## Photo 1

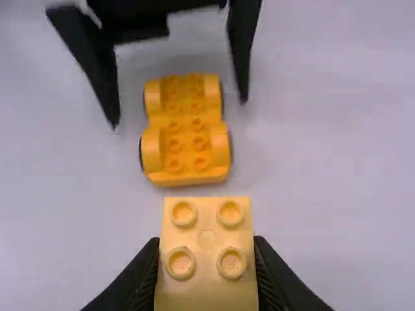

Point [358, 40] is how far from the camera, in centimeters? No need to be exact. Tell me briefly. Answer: Roughly 26cm from the viewpoint.
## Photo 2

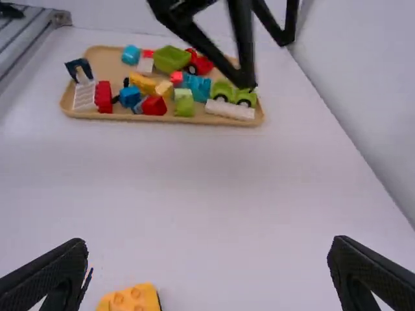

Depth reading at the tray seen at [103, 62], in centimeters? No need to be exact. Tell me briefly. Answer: It's about 57cm away.
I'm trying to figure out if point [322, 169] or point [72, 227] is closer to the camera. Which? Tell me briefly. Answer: Point [72, 227] is closest.
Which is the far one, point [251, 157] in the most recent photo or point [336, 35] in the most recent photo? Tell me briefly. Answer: I'd go with point [336, 35] in the most recent photo.
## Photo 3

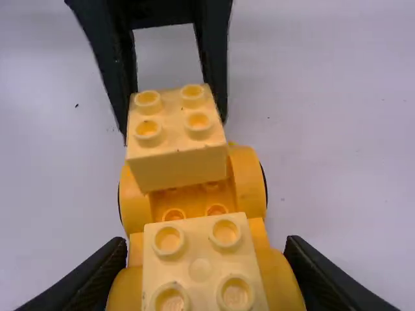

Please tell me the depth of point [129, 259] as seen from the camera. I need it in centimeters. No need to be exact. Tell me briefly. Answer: Looks like 8cm.
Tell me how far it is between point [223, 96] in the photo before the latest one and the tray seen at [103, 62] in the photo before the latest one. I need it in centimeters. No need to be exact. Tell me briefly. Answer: Estimated: 29cm.
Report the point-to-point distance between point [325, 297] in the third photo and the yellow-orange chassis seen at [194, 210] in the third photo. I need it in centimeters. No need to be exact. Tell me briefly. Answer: Roughly 5cm in a straight line.
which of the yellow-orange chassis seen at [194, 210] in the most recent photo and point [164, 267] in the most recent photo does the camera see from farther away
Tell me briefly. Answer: My answer is the yellow-orange chassis seen at [194, 210] in the most recent photo.
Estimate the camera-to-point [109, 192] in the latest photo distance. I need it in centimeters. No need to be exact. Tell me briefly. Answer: That's 13cm.
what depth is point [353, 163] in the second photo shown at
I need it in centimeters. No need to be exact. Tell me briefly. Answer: Point [353, 163] in the second photo shown sits about 46cm away.
